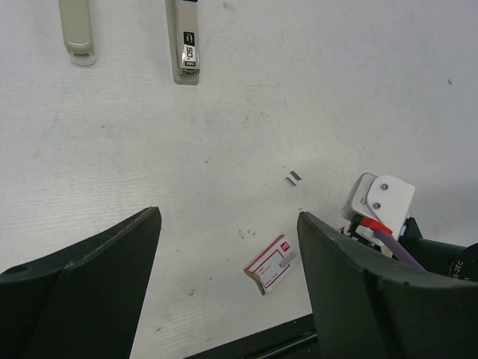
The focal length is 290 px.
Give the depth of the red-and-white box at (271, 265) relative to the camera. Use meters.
0.357 meters
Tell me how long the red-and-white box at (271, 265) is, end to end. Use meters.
0.062 meters
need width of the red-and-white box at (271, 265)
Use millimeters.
41 millimeters
